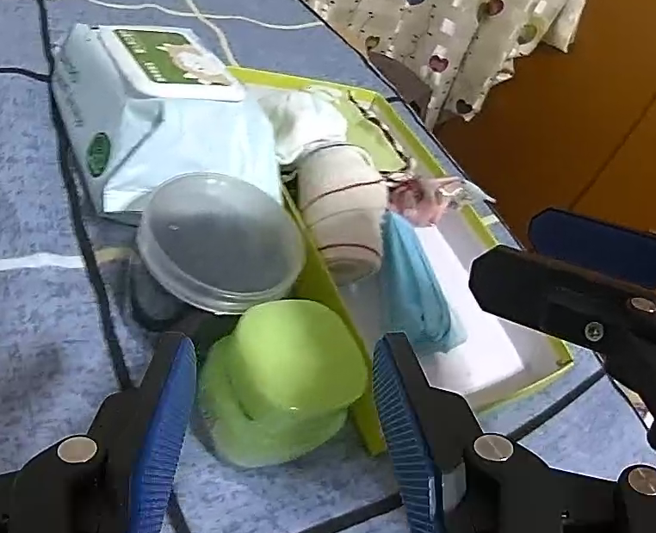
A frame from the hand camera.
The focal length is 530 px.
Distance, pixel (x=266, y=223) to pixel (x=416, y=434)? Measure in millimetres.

156 mm.

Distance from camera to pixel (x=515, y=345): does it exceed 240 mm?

Yep.

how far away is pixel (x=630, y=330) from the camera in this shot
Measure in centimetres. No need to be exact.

11 cm.

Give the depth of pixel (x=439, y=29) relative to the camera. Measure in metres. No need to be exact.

0.99 m.

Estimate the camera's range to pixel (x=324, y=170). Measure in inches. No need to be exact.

12 in.

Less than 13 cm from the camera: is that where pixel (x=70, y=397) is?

Nope.

